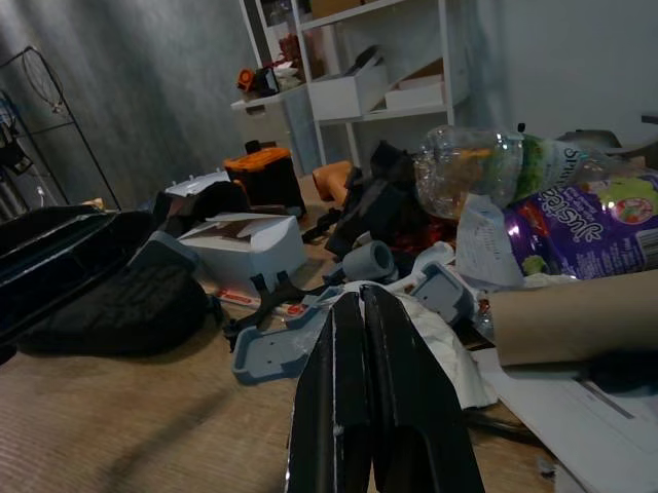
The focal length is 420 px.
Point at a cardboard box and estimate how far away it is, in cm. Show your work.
Pixel: (239, 247)
Edges: (209, 273), (296, 221)
Size in pixels = sqrt((296 - 209)^2 + (273 - 221)^2) = 101 px
Real size ≈ 9.4 cm
Distance = focal length * real size / size in pixels = 420 * 9.4 / 101 = 39.1 cm
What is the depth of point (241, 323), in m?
0.326
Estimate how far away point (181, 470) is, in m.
0.224
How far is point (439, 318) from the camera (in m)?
0.236
